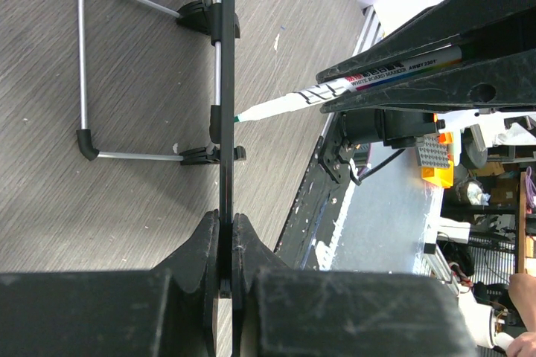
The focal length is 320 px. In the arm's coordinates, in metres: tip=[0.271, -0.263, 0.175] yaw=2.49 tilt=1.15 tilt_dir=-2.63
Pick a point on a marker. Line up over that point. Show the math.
Marker: pixel (432, 61)
Going straight down, the gripper lands at: (99, 220)
Error right in the picture ~ 0.080 m
Error up in the picture ~ 0.078 m
Picture right, in the arm's axes = (cos(yaw), sin(yaw)) = (cos(2.49), sin(2.49)) = (-0.795, 0.606)
Picture up, in the arm's axes = (-sin(yaw), cos(yaw)) = (-0.606, -0.795)
Move = error right * picture right + error up * picture up = 0.080 * (-0.795, 0.606) + 0.078 * (-0.606, -0.795) = (-0.111, -0.014) m
Goal = tip + move = (0.271, -0.263) + (-0.111, -0.014) = (0.160, -0.277) m
Distance to move = sqrt((-0.111)**2 + (-0.014)**2) = 0.112 m
Lined up before the move (within 0.02 m)? 0.112 >= 0.02, so no
